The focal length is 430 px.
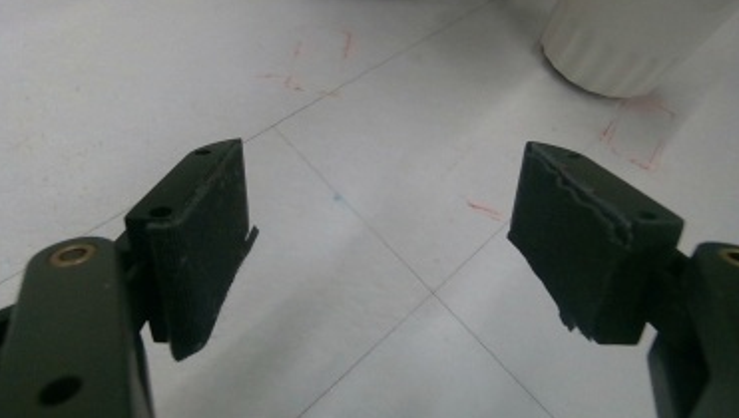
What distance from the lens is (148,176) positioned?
0.521 ft

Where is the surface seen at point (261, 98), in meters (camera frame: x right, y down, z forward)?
(-0.046, -0.048, 0.185)

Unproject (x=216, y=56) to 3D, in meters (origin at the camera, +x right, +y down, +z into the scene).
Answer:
(-0.070, -0.069, 0.193)

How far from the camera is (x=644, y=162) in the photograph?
195 millimetres

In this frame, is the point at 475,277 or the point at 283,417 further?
the point at 475,277

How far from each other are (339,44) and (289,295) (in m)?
0.126

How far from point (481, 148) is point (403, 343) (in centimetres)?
9.2

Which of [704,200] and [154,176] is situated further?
[704,200]

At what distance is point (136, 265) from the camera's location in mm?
75

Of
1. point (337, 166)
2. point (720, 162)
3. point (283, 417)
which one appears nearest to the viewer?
point (283, 417)

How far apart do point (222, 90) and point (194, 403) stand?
4.89 inches

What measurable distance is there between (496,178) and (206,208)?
130mm

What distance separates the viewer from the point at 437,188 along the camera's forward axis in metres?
0.175

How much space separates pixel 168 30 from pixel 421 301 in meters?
0.167

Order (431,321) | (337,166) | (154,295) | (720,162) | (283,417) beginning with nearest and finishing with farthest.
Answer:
(154,295)
(283,417)
(431,321)
(337,166)
(720,162)

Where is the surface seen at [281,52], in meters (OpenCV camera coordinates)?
(-0.041, -0.073, 0.200)

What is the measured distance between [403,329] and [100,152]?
0.429 ft

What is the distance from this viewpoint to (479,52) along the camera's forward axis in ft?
0.715

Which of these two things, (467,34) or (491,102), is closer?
(491,102)

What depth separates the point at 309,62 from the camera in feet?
0.654

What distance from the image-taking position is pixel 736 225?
0.604 feet

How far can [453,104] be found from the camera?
0.199 metres

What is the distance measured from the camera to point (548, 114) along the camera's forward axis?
204mm
